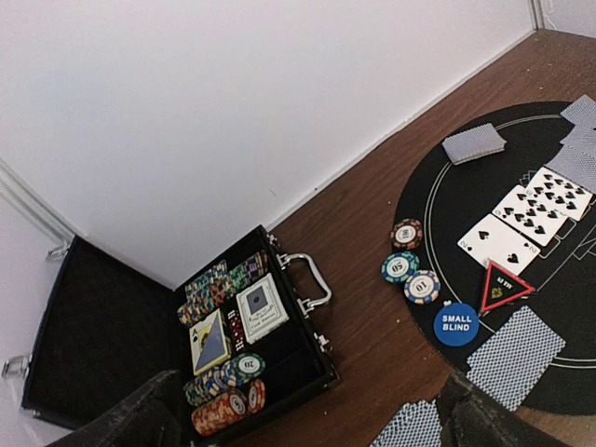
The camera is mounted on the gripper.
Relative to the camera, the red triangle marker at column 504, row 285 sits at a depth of 10.9 in.
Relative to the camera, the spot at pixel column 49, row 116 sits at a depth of 13.0 in.
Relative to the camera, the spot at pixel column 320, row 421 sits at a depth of 11.7 in.
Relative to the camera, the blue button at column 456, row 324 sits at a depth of 11.3 in.
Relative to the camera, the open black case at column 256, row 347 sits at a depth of 15.1 in.
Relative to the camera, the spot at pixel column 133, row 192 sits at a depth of 17.7 in.
